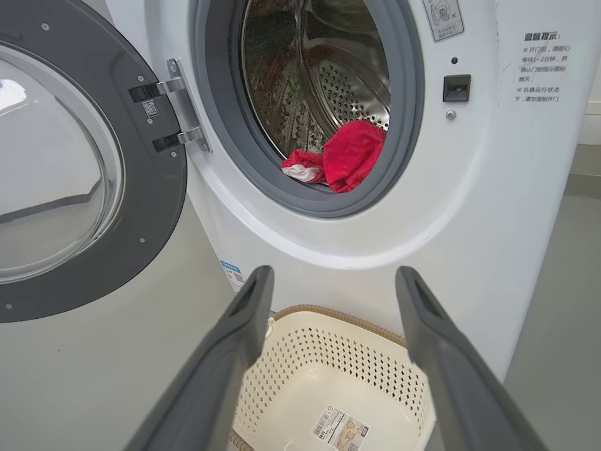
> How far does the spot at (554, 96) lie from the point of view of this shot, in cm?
In camera coordinates, the spot at (554, 96) has a depth of 21.6 cm.
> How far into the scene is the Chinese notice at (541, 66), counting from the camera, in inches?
The distance between the lens and the Chinese notice at (541, 66) is 8.4 in.
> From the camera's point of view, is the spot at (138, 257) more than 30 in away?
No.
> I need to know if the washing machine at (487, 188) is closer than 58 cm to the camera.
Yes.
